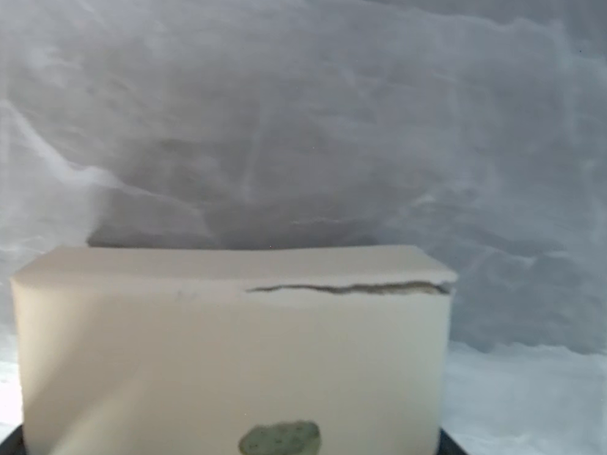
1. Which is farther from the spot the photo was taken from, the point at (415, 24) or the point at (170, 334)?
point at (415, 24)
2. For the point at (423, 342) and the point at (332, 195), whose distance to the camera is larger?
point at (332, 195)
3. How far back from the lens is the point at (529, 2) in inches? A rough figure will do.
4
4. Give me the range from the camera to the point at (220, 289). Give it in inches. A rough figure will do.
3
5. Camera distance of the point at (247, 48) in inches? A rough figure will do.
4
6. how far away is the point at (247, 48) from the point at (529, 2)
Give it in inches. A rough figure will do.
3
